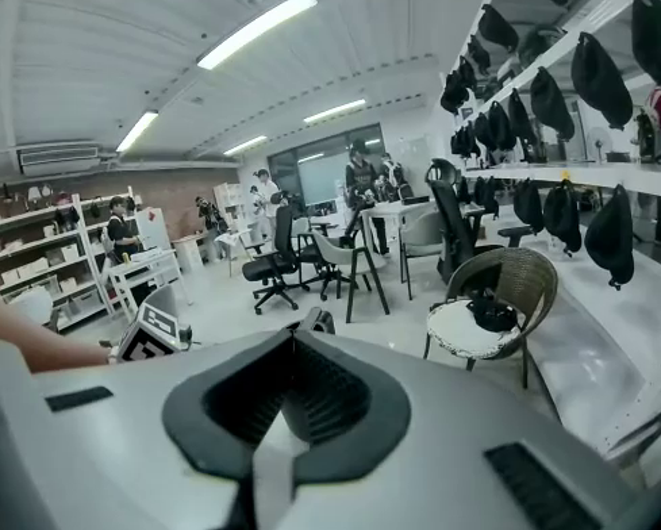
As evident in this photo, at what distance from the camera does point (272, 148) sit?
4.132 m

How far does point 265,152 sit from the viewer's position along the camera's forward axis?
4.175m

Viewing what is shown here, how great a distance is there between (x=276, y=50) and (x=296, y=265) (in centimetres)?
260.1

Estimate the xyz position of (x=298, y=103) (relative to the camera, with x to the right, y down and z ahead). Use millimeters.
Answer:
(-501, -2908, 2956)

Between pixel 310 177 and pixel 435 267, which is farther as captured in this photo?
pixel 310 177

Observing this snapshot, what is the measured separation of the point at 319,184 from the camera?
447.1 cm

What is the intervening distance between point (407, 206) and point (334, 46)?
7.318ft

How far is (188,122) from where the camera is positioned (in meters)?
2.505

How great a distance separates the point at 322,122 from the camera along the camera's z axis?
12.851ft

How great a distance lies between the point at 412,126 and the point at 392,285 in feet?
12.672

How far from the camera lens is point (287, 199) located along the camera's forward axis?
2.023 metres

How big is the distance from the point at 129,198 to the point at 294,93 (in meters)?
3.524

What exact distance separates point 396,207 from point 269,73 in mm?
2519

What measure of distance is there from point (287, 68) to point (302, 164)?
2360 mm

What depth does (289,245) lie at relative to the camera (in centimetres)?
202.8

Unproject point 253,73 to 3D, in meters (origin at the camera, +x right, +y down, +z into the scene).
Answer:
(-0.951, -2.548, 1.873)

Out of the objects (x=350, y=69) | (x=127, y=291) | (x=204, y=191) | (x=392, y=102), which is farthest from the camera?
(x=204, y=191)

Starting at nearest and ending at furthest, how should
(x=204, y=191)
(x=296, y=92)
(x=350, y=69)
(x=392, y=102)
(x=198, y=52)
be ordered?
(x=198, y=52)
(x=350, y=69)
(x=296, y=92)
(x=392, y=102)
(x=204, y=191)

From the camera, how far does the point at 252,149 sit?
4.194 m

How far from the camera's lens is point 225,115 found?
109.19 inches

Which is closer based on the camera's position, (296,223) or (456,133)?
(456,133)

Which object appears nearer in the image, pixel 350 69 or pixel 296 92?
pixel 350 69

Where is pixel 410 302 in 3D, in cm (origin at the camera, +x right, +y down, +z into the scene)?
(73.1, 34.8, 187.0)
